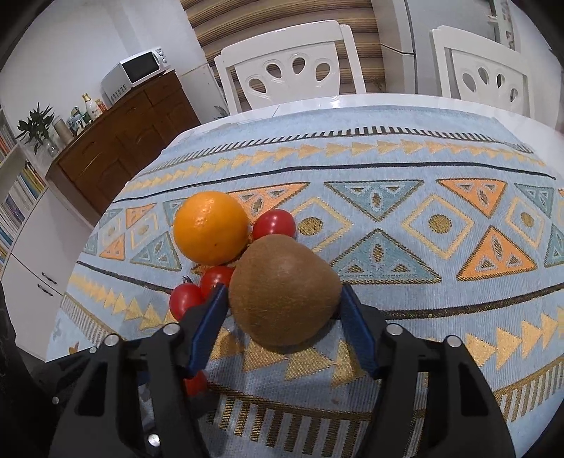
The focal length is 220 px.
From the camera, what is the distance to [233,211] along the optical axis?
145 millimetres

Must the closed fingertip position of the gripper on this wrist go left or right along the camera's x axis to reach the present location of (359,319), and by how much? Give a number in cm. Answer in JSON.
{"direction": "right", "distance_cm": 3.2}

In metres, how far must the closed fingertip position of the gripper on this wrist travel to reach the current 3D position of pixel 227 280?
0.036

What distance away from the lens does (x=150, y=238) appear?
214mm

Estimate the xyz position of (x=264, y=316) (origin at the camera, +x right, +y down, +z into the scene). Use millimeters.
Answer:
(-8, 39, 97)

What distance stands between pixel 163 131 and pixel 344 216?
1.514 m

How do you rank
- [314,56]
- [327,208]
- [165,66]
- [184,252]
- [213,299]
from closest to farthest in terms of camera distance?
[213,299] < [184,252] < [327,208] < [314,56] < [165,66]

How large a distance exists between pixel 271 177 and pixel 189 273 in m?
0.116

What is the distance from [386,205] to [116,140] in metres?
1.350

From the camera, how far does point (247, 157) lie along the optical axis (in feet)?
0.788

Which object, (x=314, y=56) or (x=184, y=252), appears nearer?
(x=184, y=252)

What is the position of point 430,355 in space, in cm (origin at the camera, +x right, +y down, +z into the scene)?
(5.7, 4.7, 5.9)

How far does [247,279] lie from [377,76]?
5.489 feet

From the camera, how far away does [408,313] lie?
0.106 metres

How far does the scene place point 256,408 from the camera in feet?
0.313

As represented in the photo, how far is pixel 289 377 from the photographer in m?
0.104

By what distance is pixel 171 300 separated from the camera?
13.2 cm

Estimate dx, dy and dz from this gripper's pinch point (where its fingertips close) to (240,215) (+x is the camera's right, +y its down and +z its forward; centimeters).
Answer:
(-3.0, -4.9, 2.0)

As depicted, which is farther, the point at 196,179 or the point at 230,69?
the point at 230,69

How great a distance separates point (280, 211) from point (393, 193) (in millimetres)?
92

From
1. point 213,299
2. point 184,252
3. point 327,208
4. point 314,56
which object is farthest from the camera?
point 314,56

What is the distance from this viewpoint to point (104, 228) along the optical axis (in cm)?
27.5

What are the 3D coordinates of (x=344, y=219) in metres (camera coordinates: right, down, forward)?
(0.046, -0.010, 0.157)

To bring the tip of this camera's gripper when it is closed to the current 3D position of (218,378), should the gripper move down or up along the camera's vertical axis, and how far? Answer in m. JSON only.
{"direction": "down", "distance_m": 0.056}

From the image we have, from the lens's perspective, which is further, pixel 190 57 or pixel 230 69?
pixel 190 57

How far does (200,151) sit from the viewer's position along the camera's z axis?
11.89 inches

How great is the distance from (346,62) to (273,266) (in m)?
1.650
